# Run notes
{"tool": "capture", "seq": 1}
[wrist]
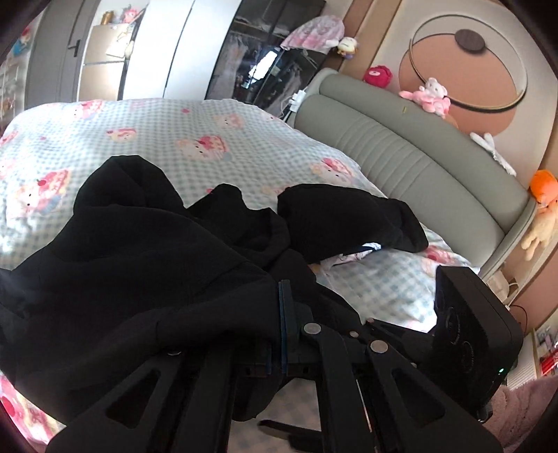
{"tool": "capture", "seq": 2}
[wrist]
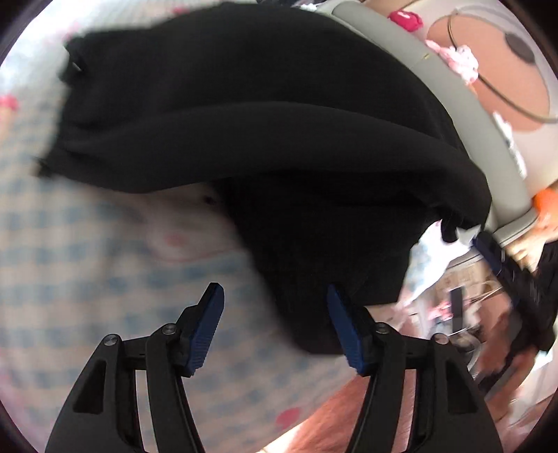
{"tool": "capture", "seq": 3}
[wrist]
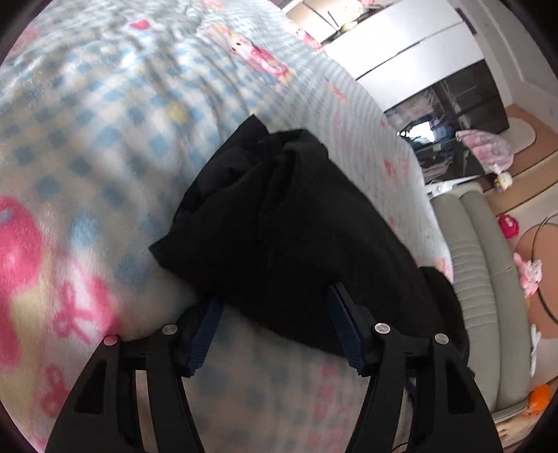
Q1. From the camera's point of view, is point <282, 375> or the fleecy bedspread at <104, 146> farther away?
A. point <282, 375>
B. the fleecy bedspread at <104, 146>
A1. A

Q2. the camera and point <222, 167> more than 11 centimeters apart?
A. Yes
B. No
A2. A

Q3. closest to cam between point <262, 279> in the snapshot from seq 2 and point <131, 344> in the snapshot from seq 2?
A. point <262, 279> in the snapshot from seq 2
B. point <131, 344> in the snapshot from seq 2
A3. B

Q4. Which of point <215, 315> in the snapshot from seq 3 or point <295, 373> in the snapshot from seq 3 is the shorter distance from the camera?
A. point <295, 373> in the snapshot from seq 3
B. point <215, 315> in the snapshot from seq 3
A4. B

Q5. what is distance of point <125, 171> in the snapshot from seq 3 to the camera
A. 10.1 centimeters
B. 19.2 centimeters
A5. A

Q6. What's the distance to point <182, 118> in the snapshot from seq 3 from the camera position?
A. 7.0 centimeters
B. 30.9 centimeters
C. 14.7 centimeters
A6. C

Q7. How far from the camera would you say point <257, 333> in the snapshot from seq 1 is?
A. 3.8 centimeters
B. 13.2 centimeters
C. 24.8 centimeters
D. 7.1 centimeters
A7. D

